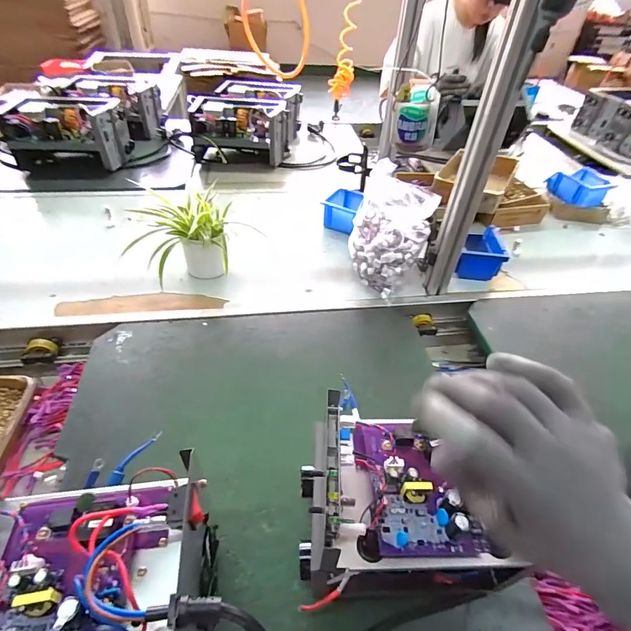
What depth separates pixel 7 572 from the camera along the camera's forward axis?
305 mm

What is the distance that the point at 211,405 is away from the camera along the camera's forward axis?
63.5cm

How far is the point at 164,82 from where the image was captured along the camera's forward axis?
2011mm

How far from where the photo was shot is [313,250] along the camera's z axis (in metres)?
0.956

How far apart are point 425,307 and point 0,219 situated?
3.949 ft

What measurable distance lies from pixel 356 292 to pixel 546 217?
27.16 inches

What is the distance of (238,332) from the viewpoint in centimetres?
72.8

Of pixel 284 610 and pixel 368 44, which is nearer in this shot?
pixel 284 610

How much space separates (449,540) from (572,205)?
1.072 metres

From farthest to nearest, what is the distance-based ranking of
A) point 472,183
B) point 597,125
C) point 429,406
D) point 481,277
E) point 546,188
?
point 597,125
point 546,188
point 481,277
point 472,183
point 429,406

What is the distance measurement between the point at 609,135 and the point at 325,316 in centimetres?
161.0

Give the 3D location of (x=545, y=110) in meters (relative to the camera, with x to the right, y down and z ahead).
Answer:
(1.121, -0.998, 1.867)

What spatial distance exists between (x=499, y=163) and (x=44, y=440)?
1218mm

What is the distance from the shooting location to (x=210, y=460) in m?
0.514

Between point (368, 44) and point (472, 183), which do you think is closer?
point (472, 183)

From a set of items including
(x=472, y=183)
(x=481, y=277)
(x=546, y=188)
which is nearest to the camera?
(x=472, y=183)

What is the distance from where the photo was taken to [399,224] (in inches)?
31.80

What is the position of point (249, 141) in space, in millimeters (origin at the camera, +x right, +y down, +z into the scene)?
(-215, -566, 1246)

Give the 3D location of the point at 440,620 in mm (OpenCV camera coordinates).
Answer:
(141, 343, 432)

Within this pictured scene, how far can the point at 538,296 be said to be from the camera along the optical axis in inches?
30.87

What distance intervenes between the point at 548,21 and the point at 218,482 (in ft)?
2.341

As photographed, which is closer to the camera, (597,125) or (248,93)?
(248,93)

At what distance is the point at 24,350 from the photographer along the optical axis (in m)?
0.722
